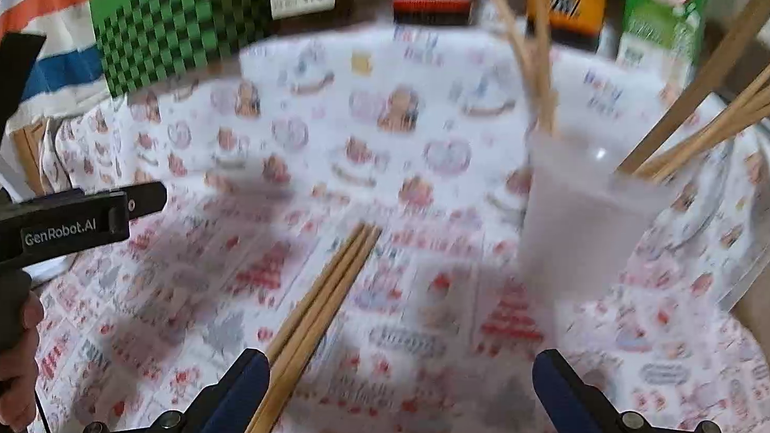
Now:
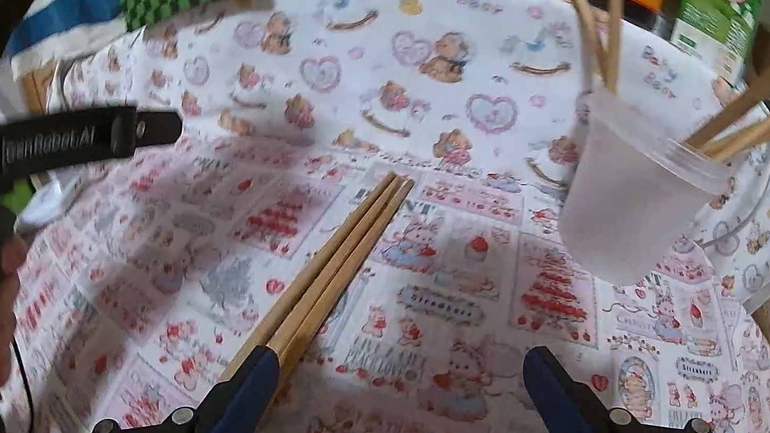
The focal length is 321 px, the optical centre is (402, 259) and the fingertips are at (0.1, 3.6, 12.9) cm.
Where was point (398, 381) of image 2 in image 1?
[372, 409]
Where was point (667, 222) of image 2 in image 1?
[615, 242]
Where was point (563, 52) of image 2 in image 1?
[507, 91]
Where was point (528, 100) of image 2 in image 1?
[479, 141]
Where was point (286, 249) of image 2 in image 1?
[272, 300]
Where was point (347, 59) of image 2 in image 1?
[312, 119]
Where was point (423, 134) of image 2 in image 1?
[387, 183]
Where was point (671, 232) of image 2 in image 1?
[622, 250]
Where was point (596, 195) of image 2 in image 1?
[547, 225]
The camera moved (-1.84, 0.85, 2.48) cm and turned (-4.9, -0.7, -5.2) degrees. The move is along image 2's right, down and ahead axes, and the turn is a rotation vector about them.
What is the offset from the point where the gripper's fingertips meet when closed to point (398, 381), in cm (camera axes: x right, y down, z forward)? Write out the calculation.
In image 1: (372, 409)
Lens distortion: too large to triangulate
Estimated depth ~ 13.3 cm
Right of the camera ~ -0.1 cm
Down from the camera ~ 5.3 cm
Offset = (right, down, depth) - fingertips = (-0.1, 5.3, 13.3) - (0.1, 3.6, 12.9) = (-0.2, 1.7, 0.4) cm
Between the fingers? maybe
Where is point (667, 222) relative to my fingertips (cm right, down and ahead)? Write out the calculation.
In image 1: (615, 242)
Lens distortion: too large to triangulate
Estimated depth ~ 12.5 cm
Right of the camera ~ 14.0 cm
Down from the camera ~ -1.9 cm
Offset = (right, down, depth) - fingertips = (14.0, -1.9, 12.5) - (0.1, 3.6, 12.9) = (13.9, -5.5, -0.4) cm
Between the fingers? no
